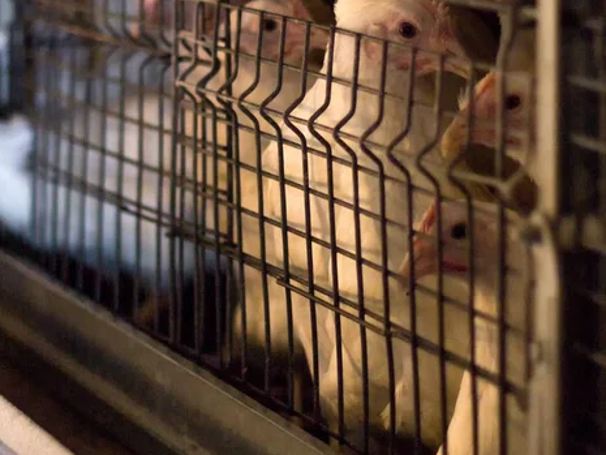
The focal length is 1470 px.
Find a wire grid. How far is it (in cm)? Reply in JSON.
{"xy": [270, 196], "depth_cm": 113.4}
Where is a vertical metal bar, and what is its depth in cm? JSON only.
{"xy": [548, 12], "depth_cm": 77.8}
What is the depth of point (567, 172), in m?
0.790
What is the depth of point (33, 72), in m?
1.425
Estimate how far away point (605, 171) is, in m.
0.784
